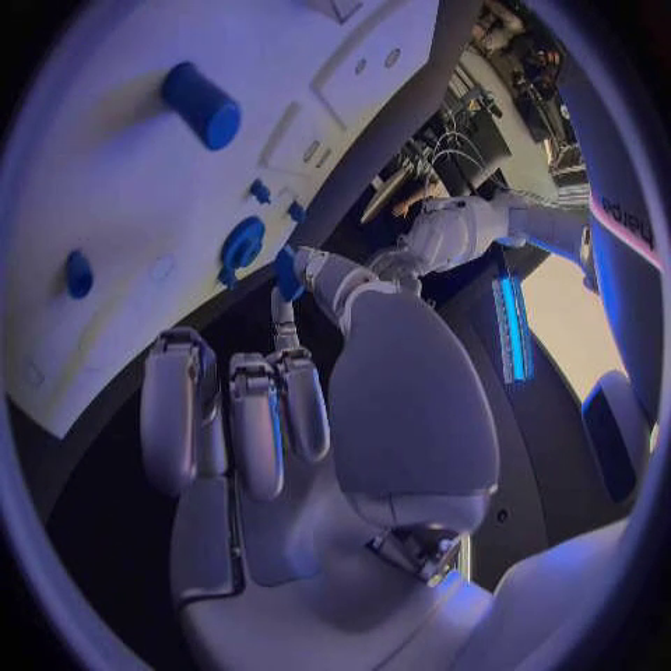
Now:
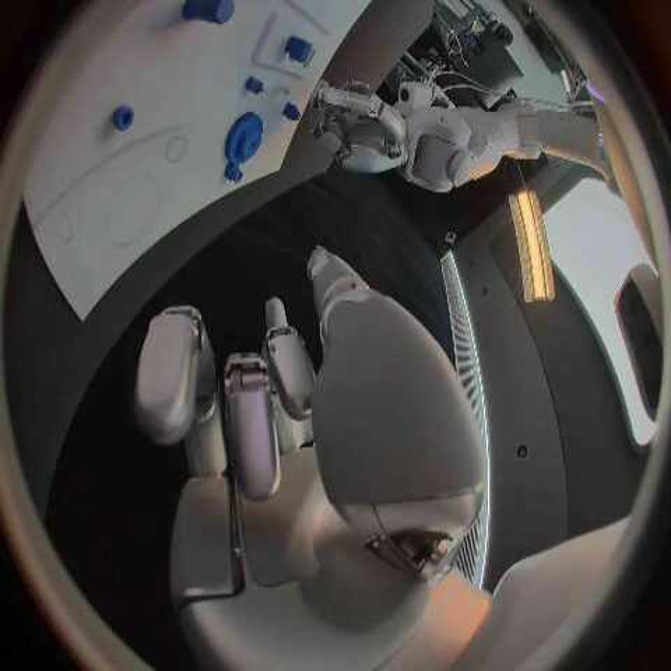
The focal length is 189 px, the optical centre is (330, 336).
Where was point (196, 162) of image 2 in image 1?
[187, 273]
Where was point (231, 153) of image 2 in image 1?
[227, 259]
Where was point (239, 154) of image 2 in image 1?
[236, 260]
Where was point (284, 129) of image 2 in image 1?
[285, 229]
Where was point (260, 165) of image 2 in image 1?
[260, 262]
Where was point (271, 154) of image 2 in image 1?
[273, 250]
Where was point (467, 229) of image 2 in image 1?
[452, 305]
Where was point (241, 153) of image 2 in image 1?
[238, 259]
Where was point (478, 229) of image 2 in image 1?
[463, 305]
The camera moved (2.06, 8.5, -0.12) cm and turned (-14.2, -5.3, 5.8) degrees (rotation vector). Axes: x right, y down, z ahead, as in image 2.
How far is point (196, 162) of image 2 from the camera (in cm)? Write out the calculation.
Same point in image 1: (187, 273)
Lens distortion: too large to triangulate
Depth by eye ≈ 14.5 cm
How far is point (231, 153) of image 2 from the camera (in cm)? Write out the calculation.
Same point in image 1: (227, 259)
Lens distortion: too large to triangulate
Depth by eye ≈ 17.5 cm
